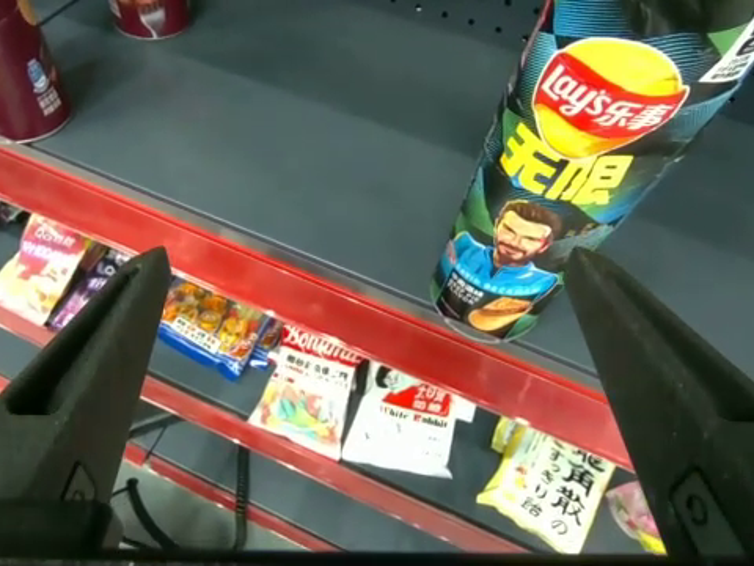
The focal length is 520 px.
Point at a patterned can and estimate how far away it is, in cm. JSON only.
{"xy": [632, 71], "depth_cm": 14.9}
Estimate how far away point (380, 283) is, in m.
0.31
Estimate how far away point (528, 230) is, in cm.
20.9
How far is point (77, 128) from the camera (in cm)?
37.3
